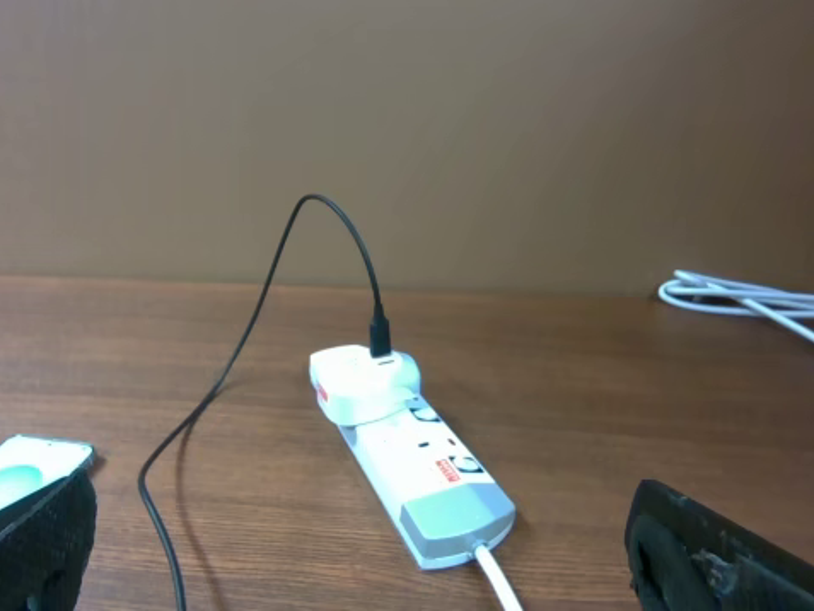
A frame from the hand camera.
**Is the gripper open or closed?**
The gripper is open.

**Distance, please: fingertips to the white adapter at pixel x=367, y=381. (in centimeters)**
27.4 cm.

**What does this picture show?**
A white and grey power strip with a white adapter and a black cable plugged into it lies on a brown surface, with a coiled white cable to the right and part of a pale object at the left edge.

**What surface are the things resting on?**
A brown wooden tabletop

